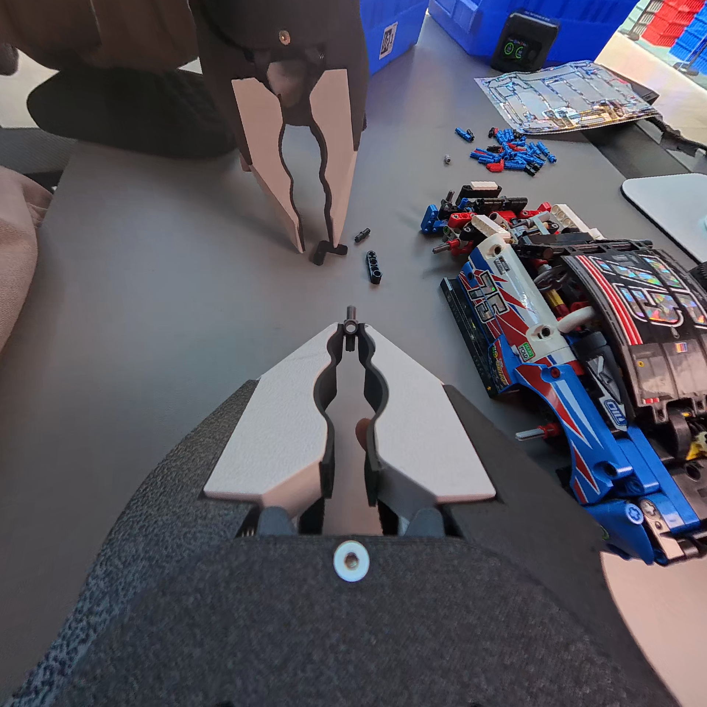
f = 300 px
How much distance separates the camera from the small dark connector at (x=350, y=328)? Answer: Approximately 0.139 m.
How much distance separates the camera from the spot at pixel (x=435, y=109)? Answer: Approximately 0.380 m.
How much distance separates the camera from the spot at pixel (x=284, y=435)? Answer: Approximately 0.077 m.
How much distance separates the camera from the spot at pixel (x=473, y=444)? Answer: Approximately 0.075 m.
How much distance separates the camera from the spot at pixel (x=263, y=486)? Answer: Approximately 0.065 m.
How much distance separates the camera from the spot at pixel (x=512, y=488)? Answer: Approximately 0.065 m.
